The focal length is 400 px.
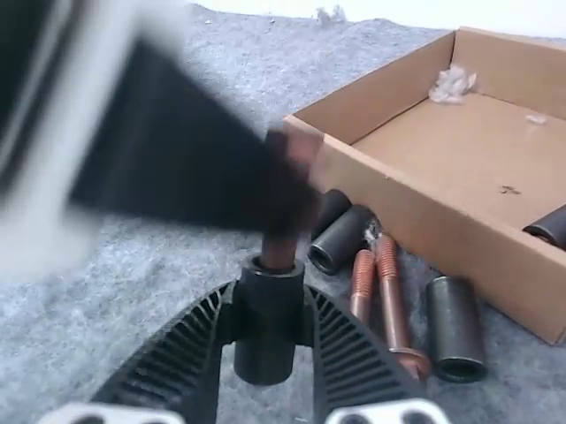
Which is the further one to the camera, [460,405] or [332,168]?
[332,168]

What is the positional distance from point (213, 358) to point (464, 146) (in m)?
0.206

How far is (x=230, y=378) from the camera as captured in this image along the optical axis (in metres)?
0.154

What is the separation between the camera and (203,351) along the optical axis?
0.091m

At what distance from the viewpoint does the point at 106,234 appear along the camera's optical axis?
0.230m

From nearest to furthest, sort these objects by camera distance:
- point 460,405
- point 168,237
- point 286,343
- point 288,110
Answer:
point 286,343, point 460,405, point 168,237, point 288,110

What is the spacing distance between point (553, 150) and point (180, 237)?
214 millimetres

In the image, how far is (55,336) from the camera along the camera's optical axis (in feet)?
0.592

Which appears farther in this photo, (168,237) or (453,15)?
(453,15)

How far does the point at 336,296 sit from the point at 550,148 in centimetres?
15.6

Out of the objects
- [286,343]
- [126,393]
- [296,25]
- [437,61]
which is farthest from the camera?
[296,25]

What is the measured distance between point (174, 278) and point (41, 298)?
0.069 m

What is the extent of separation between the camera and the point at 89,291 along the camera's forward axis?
0.198 metres

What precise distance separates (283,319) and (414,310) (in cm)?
7.7

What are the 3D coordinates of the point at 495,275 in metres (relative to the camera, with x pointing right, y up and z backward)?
(0.074, -0.023, -0.146)

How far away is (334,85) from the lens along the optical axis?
34.1 centimetres

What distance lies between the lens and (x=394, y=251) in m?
0.184

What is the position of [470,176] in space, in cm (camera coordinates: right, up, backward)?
(9.9, 2.0, -22.0)

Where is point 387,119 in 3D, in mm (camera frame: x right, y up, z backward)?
(65, 63, -270)

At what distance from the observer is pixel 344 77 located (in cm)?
35.0

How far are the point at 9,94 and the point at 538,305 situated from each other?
0.511 ft

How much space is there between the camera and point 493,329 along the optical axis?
0.154m

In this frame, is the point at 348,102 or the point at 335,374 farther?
the point at 348,102
